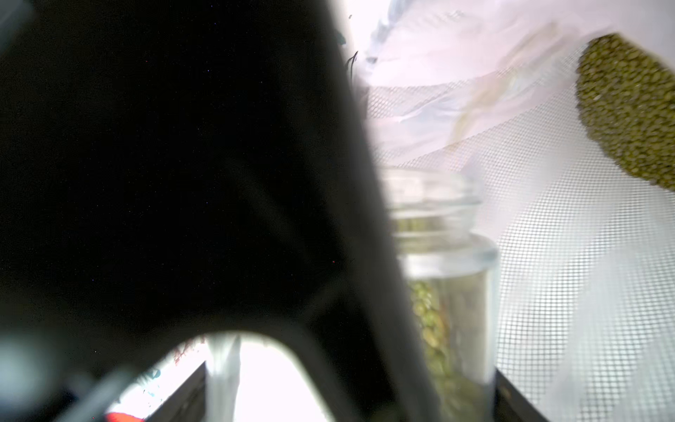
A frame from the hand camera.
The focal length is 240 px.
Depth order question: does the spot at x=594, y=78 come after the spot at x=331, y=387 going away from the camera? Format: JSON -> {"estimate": true}
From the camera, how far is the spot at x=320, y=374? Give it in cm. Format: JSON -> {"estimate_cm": 7.1}
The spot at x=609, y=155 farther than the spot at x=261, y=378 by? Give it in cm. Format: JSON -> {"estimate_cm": 15.1}
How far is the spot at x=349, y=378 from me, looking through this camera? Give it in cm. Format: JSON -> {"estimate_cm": 6.9}
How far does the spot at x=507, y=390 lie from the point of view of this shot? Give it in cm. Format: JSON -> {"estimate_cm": 6.3}
